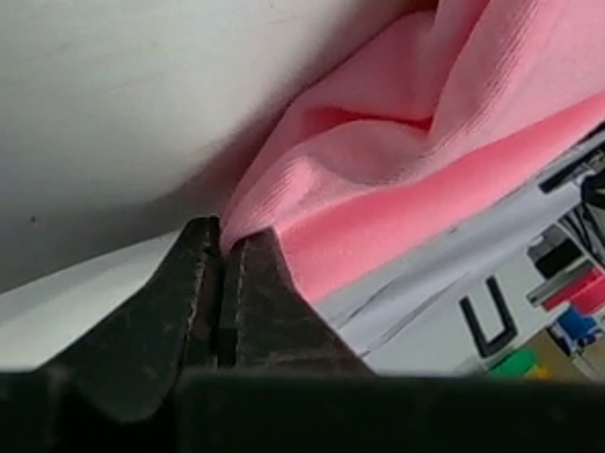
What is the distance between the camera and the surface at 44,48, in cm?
It's roughly 8.2 centimetres from the lens.
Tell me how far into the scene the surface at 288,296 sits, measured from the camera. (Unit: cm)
That's 10.5 centimetres.
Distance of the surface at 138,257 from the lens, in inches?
Somewhere near 6.2 inches.
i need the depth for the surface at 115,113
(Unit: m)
I'd estimate 0.103 metres.
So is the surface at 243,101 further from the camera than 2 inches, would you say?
Yes.
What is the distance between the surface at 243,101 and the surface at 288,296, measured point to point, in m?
Somewhere around 0.034 metres.
